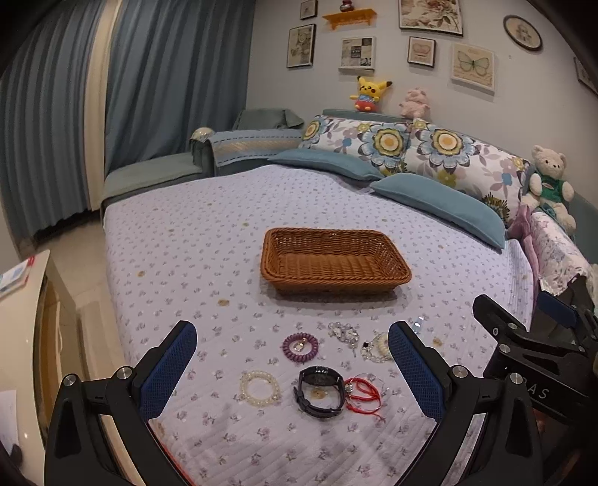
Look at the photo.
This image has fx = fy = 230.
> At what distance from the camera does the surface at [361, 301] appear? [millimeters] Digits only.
431
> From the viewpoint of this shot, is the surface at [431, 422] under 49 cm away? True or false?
True
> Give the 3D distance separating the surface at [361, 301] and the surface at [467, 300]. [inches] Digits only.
10.7
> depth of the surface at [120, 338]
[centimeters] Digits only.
31.7
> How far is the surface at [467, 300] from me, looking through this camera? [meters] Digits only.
0.420
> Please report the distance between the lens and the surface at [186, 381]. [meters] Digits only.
0.258
